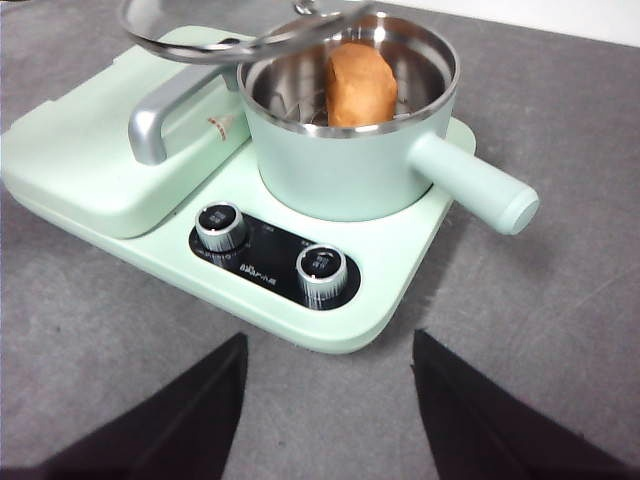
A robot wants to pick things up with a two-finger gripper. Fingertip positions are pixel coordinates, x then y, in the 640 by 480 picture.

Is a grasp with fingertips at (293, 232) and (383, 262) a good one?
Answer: No

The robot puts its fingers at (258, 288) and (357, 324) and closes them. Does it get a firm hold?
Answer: No

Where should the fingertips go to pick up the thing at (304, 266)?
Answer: [[282, 279], [361, 273]]

